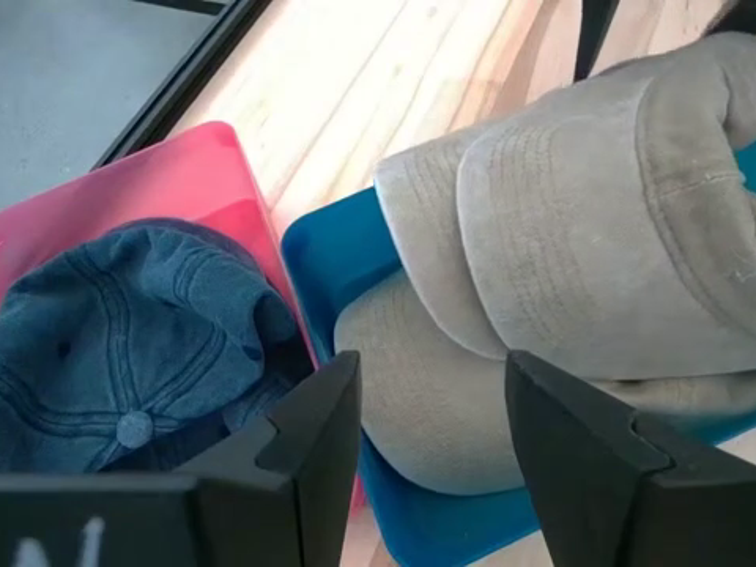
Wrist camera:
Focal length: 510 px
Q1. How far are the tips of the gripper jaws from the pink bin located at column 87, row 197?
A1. 315 millimeters.

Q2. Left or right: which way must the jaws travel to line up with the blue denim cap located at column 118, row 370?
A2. Left.

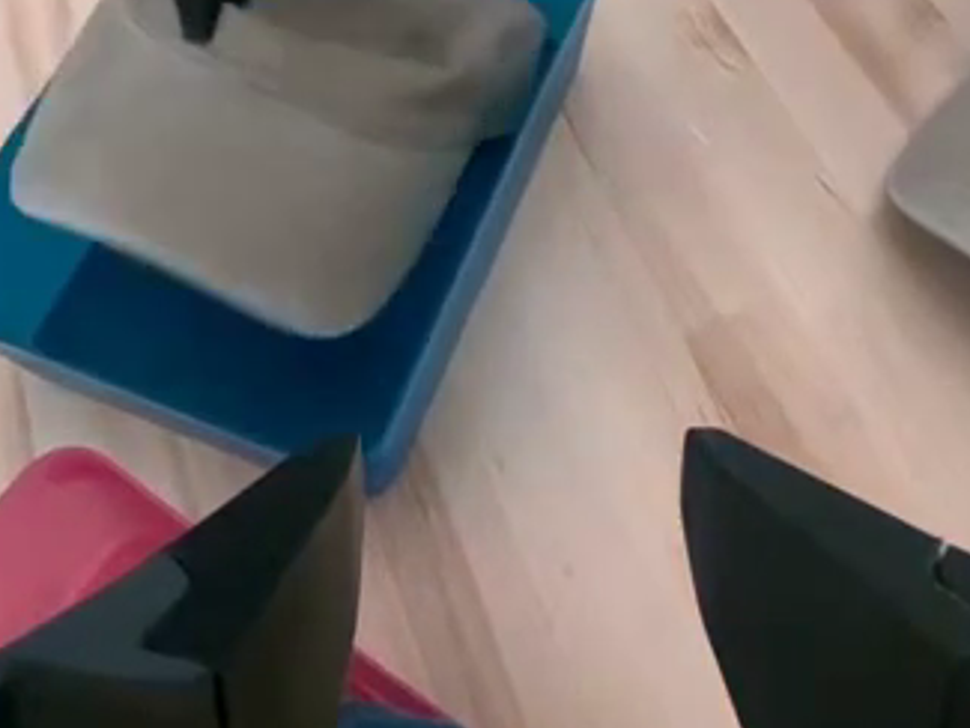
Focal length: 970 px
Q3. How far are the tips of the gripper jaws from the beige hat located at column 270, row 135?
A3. 227 millimeters.

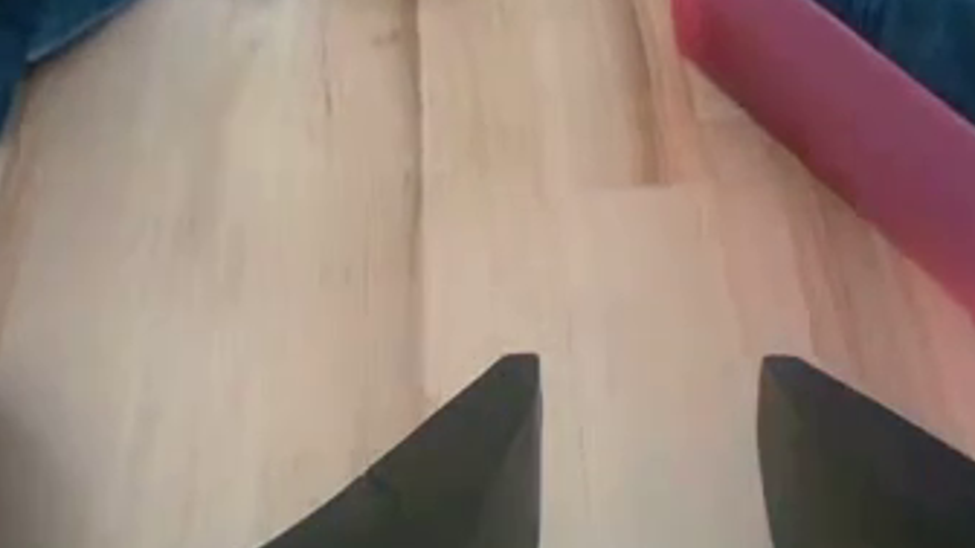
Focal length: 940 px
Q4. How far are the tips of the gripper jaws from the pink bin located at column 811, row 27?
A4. 174 millimeters.

